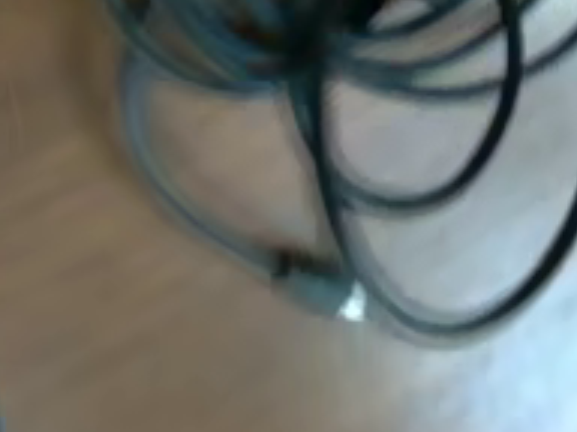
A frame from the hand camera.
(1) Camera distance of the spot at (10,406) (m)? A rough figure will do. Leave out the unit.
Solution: 0.21
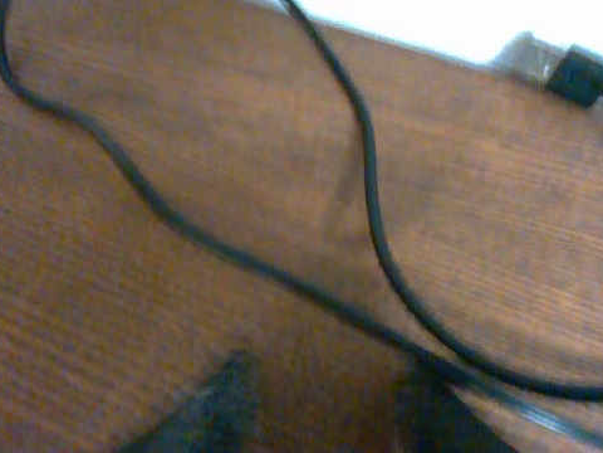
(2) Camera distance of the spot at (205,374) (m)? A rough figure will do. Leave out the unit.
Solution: 0.11
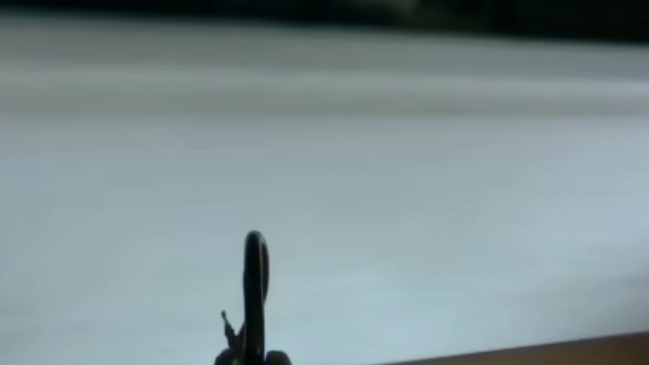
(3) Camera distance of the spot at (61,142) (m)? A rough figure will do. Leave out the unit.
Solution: 0.29
